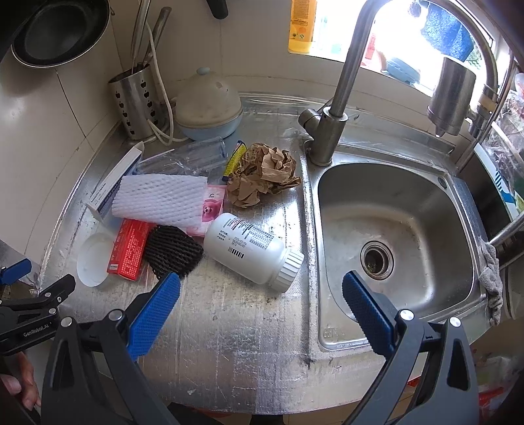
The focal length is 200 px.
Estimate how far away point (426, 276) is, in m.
0.41
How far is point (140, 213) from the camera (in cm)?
22.7
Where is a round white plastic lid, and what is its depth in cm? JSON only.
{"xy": [93, 259], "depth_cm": 24.3}
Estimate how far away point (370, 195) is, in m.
0.48
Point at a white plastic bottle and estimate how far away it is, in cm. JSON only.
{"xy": [244, 248], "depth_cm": 21.0}
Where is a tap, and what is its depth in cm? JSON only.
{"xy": [324, 124], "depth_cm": 30.3}
